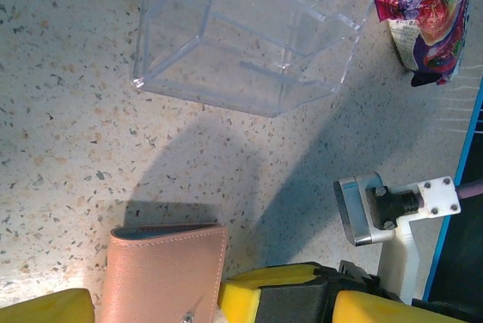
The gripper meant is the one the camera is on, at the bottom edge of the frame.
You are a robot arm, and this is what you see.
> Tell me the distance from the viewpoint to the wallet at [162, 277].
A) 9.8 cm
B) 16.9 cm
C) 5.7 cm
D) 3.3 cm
B) 16.9 cm
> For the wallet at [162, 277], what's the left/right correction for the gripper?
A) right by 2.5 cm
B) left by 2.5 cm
B) left by 2.5 cm
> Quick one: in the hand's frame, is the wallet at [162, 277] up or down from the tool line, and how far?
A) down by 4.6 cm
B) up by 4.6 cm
A) down by 4.6 cm
